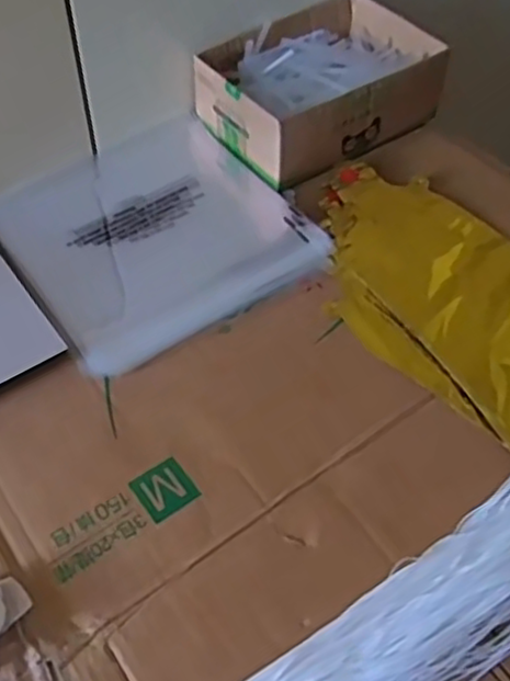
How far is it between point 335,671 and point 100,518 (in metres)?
0.160

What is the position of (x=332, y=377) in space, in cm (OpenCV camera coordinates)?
(5.2, 2.5, 51.9)

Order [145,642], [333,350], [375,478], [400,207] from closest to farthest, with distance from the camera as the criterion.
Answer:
[145,642], [375,478], [333,350], [400,207]

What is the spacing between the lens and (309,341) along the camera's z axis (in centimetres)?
53.8

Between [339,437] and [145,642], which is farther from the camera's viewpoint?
[339,437]

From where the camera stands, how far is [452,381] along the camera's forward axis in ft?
1.711

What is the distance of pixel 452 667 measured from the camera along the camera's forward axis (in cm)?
41.0

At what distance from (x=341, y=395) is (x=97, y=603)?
0.666ft

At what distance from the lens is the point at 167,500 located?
46.4cm

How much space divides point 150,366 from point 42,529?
5.23 inches

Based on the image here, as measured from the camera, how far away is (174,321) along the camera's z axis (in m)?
0.549

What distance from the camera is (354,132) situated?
643 millimetres

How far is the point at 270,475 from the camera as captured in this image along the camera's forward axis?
47.2 centimetres

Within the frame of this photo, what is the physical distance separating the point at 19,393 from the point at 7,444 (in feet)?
0.133

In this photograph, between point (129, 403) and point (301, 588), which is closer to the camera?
point (301, 588)

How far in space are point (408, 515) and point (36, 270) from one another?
32.4 cm

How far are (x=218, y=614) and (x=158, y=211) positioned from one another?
33.0cm

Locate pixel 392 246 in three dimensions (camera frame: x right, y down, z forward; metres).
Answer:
(0.106, -0.074, 0.597)

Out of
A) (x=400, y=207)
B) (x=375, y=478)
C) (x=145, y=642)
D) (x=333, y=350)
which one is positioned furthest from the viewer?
(x=400, y=207)

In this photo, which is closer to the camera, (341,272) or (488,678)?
(488,678)

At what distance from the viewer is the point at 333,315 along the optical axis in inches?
21.90

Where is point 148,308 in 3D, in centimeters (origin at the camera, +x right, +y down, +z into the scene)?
(-8.0, -2.4, 55.7)

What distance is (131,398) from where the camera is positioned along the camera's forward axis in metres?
0.507
